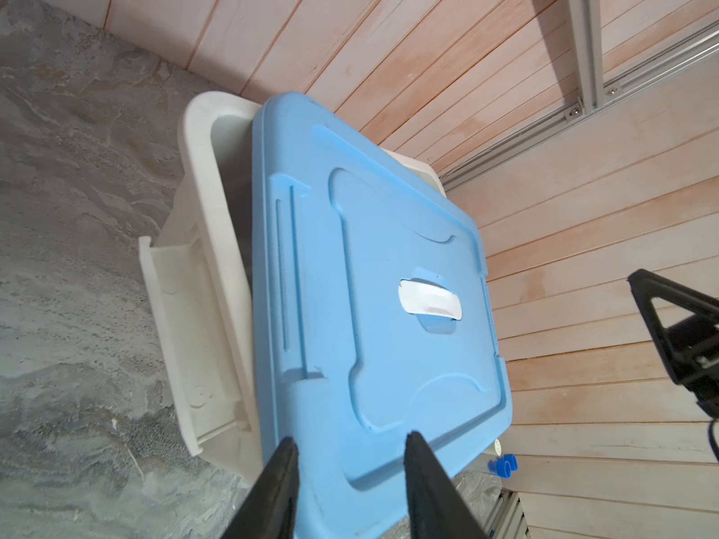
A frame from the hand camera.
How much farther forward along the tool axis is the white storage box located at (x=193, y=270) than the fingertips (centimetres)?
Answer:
around 7.7 centimetres
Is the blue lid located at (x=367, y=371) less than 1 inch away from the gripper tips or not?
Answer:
no
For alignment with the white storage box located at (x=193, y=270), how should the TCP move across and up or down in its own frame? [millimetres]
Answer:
left: 77 millimetres, up: 22 millimetres
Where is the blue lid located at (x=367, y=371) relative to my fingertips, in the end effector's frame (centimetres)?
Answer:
right: 1.1 centimetres, down: 3.3 centimetres, forward: 6.9 centimetres
